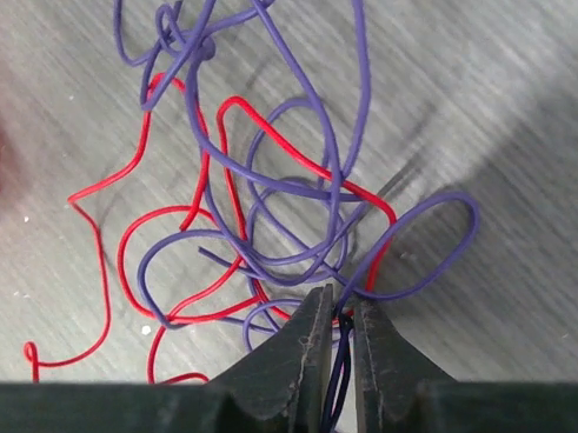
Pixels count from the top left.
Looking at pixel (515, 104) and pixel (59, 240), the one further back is pixel (59, 240).
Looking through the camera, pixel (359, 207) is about 138 millimeters away.
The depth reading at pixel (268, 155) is 153 millimeters.
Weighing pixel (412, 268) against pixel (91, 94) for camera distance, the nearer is pixel (412, 268).
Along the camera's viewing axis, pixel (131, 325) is 229 millimeters out.
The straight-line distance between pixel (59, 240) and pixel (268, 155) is 132 millimeters.
